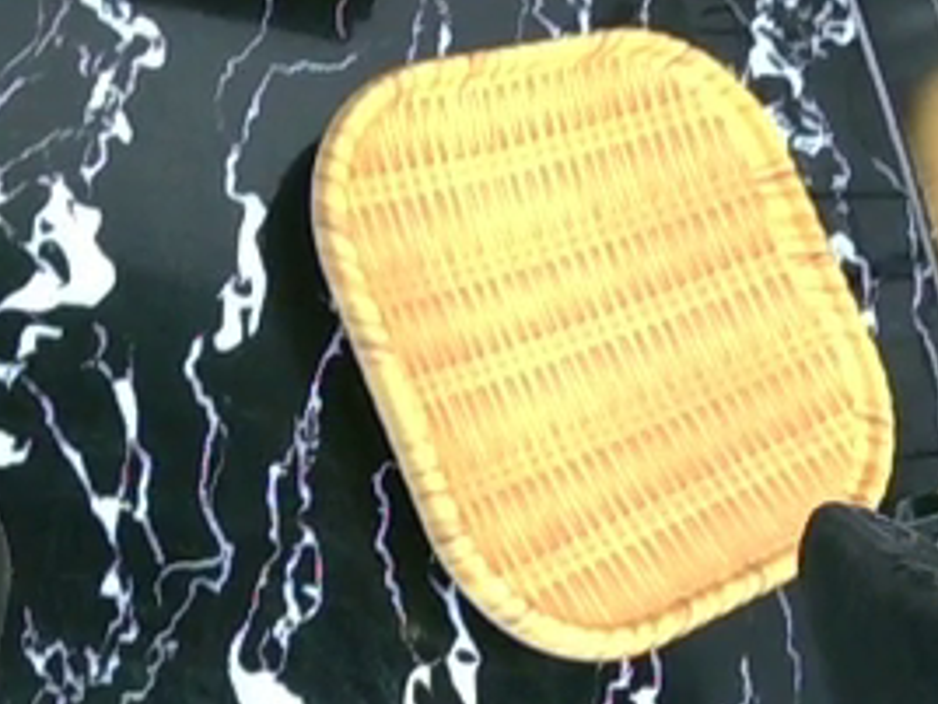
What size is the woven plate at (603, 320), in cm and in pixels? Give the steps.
True size: about 19.7 cm
Edge pixels: (493, 55), (722, 612)
Apparent size = sqrt((722 - 493)^2 + (612 - 55)^2) = 602 px
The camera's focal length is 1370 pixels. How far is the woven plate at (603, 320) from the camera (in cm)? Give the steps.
Depth = focal length * true size / apparent size = 1370 * 19.7 / 602 = 44.8 cm
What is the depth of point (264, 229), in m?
0.426
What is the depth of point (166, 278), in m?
0.406
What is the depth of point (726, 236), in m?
0.497
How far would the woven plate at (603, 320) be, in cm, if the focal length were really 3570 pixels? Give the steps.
Depth = focal length * true size / apparent size = 3570 * 19.7 / 602 = 116.8 cm
